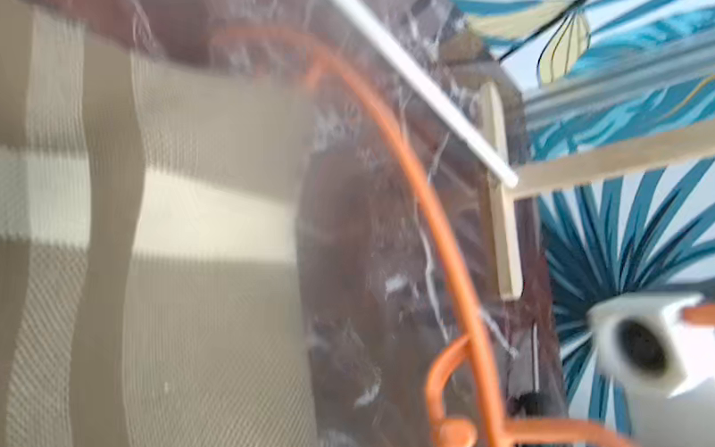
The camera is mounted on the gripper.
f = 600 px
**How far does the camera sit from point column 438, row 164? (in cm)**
57 centimetres or so.

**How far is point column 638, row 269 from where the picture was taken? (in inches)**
It's about 32 inches away.

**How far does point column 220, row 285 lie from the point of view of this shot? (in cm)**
It's about 25 centimetres away.

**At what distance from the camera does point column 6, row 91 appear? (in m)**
Depth: 0.18 metres.

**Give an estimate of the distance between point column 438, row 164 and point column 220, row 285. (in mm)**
Close to 349 millimetres.

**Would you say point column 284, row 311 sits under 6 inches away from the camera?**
nope

